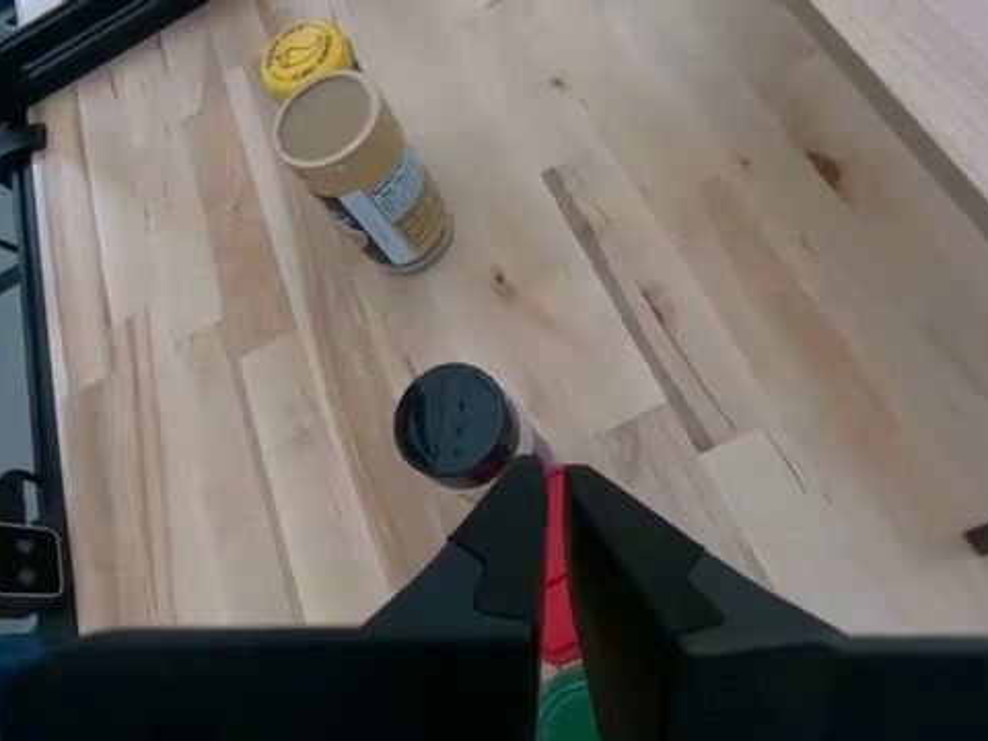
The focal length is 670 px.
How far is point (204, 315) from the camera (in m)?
0.447
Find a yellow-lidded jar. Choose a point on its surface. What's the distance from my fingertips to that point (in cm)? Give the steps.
Where the fingertips would meet: at (556, 491), depth ≈ 10.9 cm
Yellow-lidded jar: at (309, 52), depth ≈ 34.3 cm
Ahead = object depth − fingertip depth = 34.3 − 10.9 = 23.4 cm
Right of the fingertips ≈ -10.5 cm
Down from the fingertips ≈ -18.7 cm
Distance = √(ahead² + right² + down²) = √(23.4² + (-10.5)² + (-18.7)²) = 31.7 cm
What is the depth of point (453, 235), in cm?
41.3
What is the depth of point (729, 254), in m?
0.360
